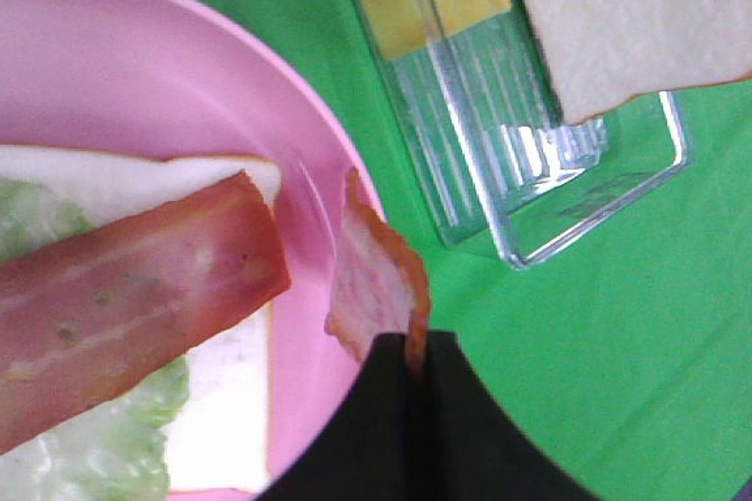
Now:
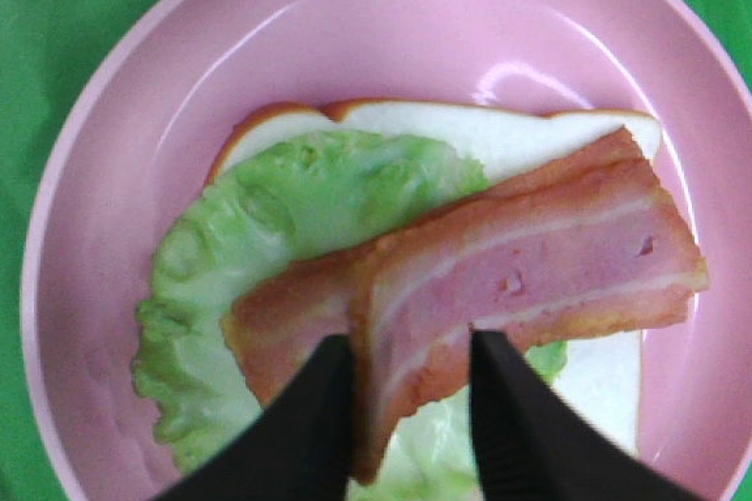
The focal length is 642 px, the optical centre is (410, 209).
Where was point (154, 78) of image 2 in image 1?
out of view
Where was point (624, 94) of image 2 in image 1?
[245, 142]
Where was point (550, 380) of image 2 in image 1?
[169, 419]
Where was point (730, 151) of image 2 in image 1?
[342, 192]
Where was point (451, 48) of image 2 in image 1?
[61, 93]
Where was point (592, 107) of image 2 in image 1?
[212, 153]
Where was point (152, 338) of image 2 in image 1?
out of view
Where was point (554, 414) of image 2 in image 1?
on the gripper
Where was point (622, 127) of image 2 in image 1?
[241, 171]
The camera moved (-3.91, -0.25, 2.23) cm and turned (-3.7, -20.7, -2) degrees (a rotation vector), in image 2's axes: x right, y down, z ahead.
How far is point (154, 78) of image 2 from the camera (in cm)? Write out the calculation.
In image 1: out of view, so can't triangulate
Depth ~ 15.6 cm
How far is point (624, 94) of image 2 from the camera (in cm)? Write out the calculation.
In image 1: (245, 142)
Lens distortion: small
Without the rotation = (245, 142) rotated by (3.7, 20.7, 2) degrees = (483, 100)
Parallax in x = 483 - 624 = -141 px
Pixels from centre = 483 - 410 = 73 px
Depth = (focal length * move right - pixels from centre * move ahead) / parallax = (642 * (-3.91) - 73 * 2.23) / (-141) = (-2510.22 - 162.79) / (-141) = -2673.01 / (-141) = 19.0 cm
